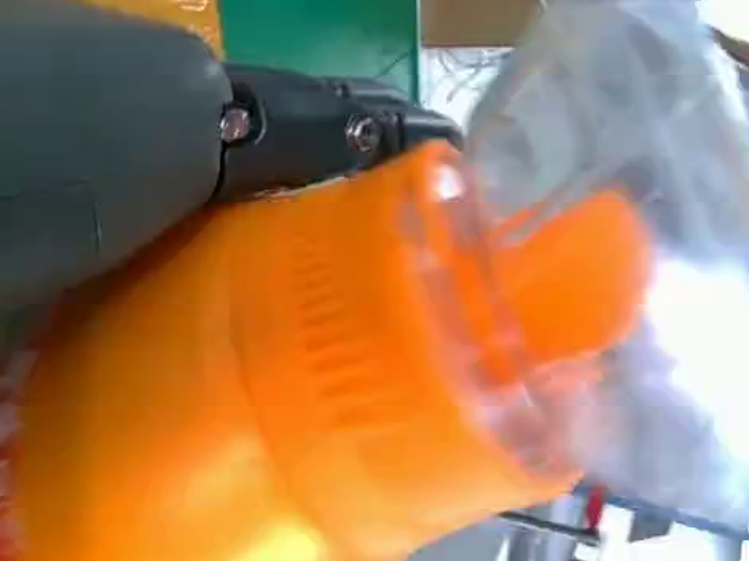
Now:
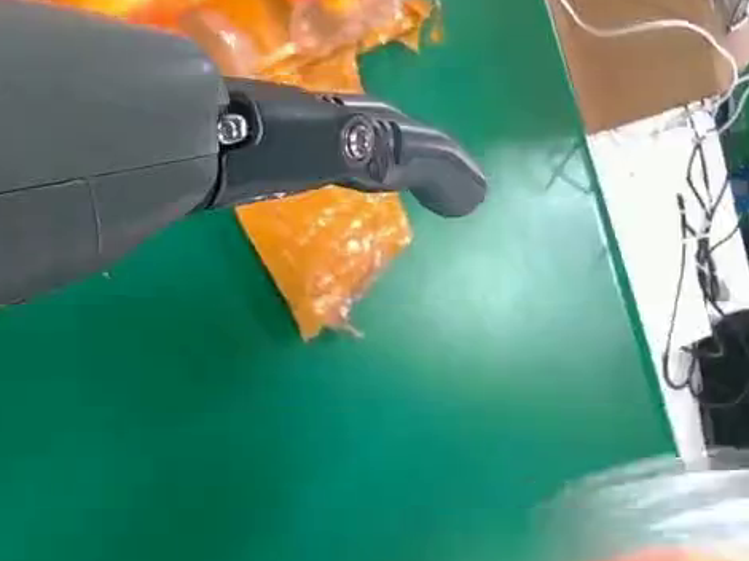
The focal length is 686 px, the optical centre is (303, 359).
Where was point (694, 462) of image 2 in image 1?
hidden
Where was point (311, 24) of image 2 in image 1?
out of view
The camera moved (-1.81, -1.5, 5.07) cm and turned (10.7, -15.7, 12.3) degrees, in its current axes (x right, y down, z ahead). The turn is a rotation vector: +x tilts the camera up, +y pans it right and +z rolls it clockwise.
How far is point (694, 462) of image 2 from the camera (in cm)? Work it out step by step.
Same point in image 1: hidden, so can't triangulate
Depth by eye: about 82.9 cm
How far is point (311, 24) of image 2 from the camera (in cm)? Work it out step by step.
Same point in image 1: out of view, so can't triangulate
Depth by eye: about 34.4 cm
